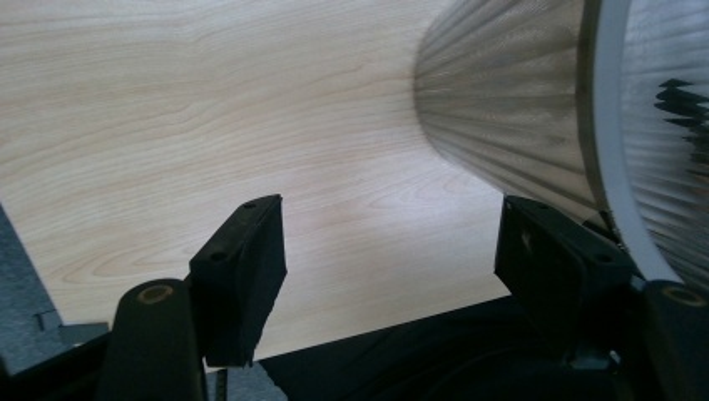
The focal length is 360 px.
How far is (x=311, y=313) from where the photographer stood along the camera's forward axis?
385mm

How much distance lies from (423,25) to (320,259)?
24.3 centimetres

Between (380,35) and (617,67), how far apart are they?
10.32 inches

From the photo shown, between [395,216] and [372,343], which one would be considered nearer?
[395,216]

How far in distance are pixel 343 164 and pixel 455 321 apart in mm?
252

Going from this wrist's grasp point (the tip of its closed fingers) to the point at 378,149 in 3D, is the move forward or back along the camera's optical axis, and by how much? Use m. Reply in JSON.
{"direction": "forward", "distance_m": 0.237}

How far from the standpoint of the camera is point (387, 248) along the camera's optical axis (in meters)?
0.376

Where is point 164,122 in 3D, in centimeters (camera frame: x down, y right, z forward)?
(-7.0, -16.9, 32.2)

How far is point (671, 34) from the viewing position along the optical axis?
34.8 cm

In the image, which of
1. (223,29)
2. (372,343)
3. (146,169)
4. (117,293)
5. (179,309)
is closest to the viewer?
(179,309)

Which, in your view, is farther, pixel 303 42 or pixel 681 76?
pixel 681 76

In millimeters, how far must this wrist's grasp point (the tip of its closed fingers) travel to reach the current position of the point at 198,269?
59

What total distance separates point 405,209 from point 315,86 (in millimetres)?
148

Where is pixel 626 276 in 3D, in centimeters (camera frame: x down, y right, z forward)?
(1.4, 5.0, 6.6)

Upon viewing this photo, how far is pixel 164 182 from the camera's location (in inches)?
13.22

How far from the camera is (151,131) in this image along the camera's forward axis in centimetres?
32.3

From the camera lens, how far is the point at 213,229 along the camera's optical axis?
1.154 feet

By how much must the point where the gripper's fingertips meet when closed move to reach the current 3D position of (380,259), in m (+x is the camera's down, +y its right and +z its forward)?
(0.055, 0.017, 0.266)

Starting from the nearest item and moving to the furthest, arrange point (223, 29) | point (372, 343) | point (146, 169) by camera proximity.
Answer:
1. point (223, 29)
2. point (146, 169)
3. point (372, 343)

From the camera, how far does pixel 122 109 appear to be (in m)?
0.316

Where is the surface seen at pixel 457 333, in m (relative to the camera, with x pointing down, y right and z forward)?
(0.166, 0.130, 0.455)

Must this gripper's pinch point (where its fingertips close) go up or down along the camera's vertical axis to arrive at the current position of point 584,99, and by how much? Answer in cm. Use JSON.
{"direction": "up", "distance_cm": 3.4}

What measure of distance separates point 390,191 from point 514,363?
264 millimetres

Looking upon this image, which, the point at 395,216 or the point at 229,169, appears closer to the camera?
the point at 229,169

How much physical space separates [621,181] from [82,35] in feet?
1.255

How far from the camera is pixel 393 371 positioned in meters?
0.454

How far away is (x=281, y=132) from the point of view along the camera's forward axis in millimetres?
336
